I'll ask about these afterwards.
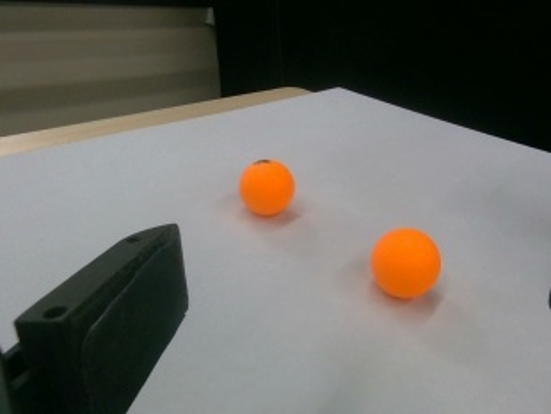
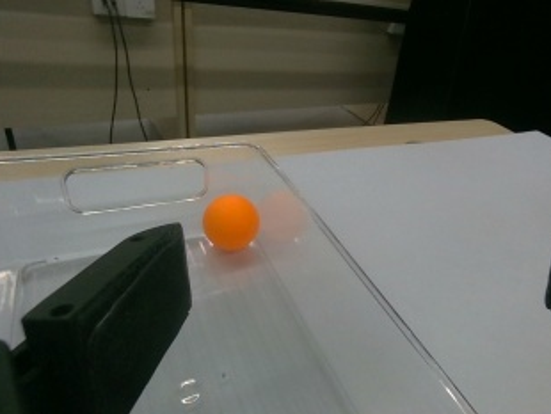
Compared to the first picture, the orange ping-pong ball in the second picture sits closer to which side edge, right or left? left
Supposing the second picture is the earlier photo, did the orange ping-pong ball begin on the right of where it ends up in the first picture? no
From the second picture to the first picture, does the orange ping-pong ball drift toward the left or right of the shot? right
